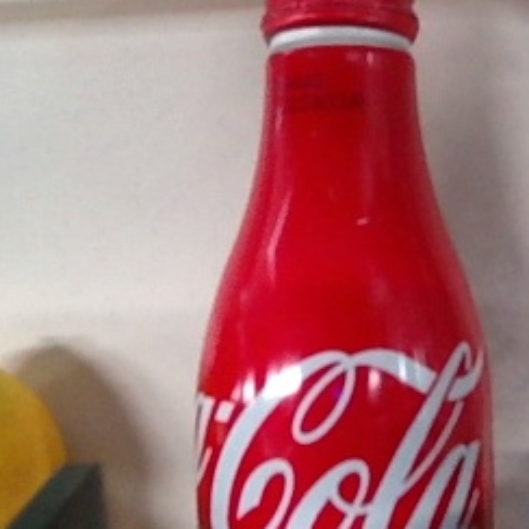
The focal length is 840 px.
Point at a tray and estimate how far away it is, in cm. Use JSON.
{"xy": [5, 170], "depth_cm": 20.6}
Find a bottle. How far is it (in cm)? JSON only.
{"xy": [343, 386], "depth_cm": 13.3}
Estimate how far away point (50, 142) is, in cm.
20.4
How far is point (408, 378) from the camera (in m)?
0.135
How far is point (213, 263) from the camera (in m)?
0.195
